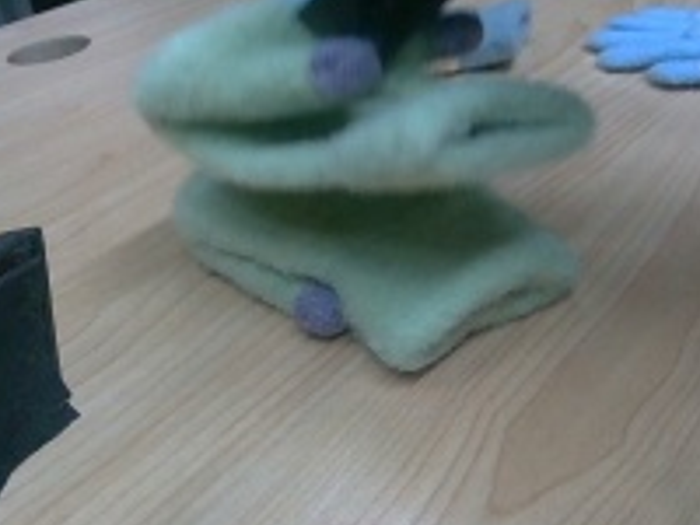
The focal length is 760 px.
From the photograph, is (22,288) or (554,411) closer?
(22,288)

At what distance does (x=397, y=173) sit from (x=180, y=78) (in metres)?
0.06

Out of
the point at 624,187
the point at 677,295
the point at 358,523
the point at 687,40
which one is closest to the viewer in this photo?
the point at 358,523

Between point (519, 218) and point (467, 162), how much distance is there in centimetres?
4.4

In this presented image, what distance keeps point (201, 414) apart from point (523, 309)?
3.43 inches

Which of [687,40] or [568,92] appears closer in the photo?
[568,92]

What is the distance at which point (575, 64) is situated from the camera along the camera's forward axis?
34.4 centimetres

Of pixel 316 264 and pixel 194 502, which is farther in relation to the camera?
pixel 316 264

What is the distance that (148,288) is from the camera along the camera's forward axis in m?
0.23

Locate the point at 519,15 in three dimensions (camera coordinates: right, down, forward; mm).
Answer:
(80, -116, 353)

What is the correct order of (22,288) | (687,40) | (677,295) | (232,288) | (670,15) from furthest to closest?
1. (670,15)
2. (687,40)
3. (232,288)
4. (677,295)
5. (22,288)

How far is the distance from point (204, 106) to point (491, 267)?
8.3 centimetres

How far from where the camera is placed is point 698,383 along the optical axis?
178 millimetres

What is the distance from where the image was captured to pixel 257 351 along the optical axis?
0.672 ft

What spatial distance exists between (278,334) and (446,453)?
6.1 centimetres

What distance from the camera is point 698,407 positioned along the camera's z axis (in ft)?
0.56

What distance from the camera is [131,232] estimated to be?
0.863ft

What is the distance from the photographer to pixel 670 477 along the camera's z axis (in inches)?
6.19

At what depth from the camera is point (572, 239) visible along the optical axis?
231 mm

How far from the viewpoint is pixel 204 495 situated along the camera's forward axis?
16.7cm

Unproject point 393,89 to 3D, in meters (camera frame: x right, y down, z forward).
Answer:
(0.010, -0.041, 0.178)

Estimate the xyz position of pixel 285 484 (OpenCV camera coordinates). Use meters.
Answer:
(-0.014, 0.048, 0.167)

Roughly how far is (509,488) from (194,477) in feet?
0.23
